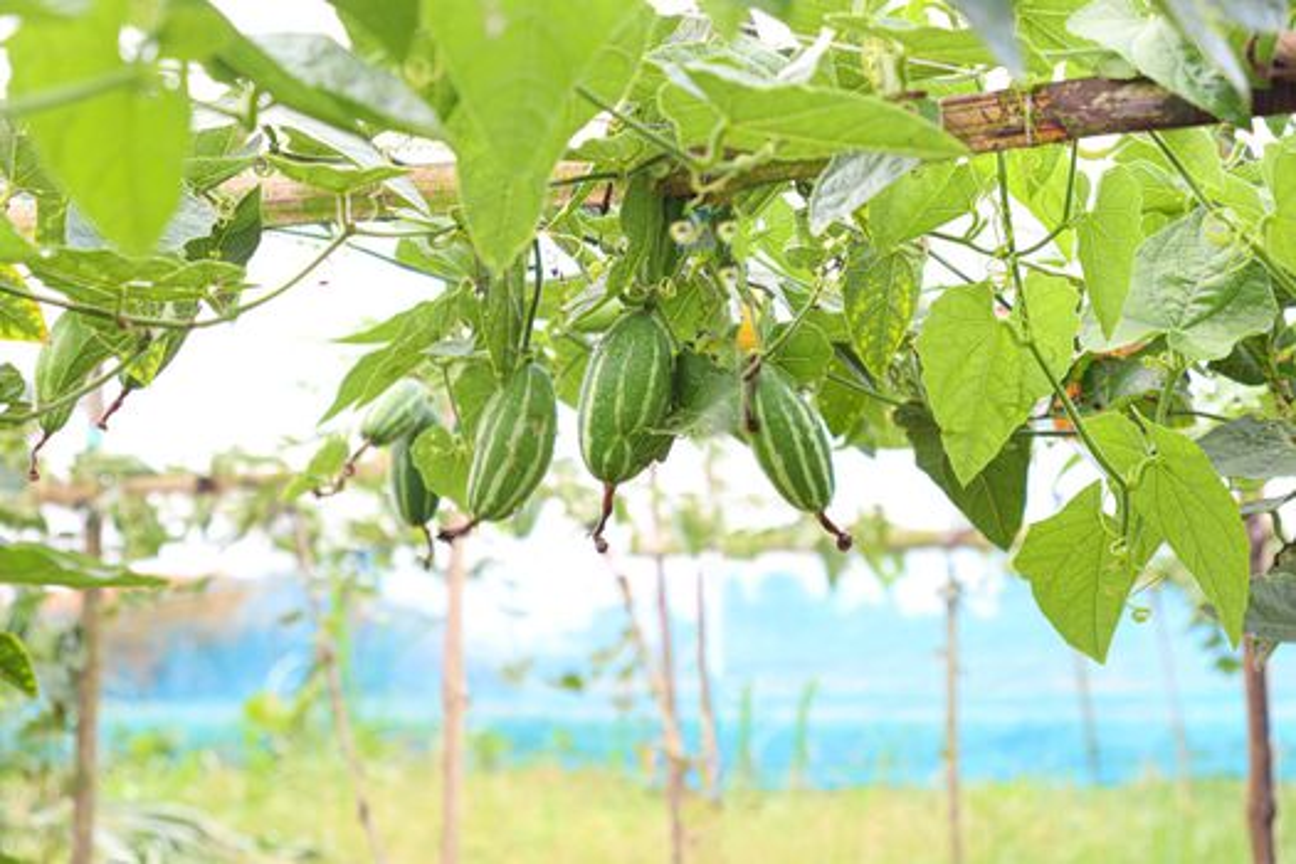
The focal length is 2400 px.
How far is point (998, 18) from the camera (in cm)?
86.9
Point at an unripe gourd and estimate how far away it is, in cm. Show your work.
Position in the image: (625, 406)
Edges: (598, 549), (643, 312)
Size in pixels = sqrt((643 - 598)^2 + (549 - 312)^2) = 241 px
Real size: about 10.9 cm
Depth = focal length * real size / size in pixels = 2400 * 10.9 / 241 = 108.5 cm
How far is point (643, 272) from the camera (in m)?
1.098
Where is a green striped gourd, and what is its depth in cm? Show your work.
Position in the image: (793, 448)
Edges: (761, 369), (843, 549)
Size in pixels = sqrt((843 - 761)^2 + (549 - 369)^2) = 198 px
Real size: about 8.9 cm
Depth = focal length * real size / size in pixels = 2400 * 8.9 / 198 = 107.9 cm
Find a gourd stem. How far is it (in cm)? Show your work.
Position in the image: (1045, 361)
Edges: (996, 154), (1124, 534)
Size in pixels = sqrt((1124 - 996)^2 + (534 - 154)^2) = 401 px
Real size: about 18.7 cm
Depth = focal length * real size / size in pixels = 2400 * 18.7 / 401 = 111.9 cm
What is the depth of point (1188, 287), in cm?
116.2
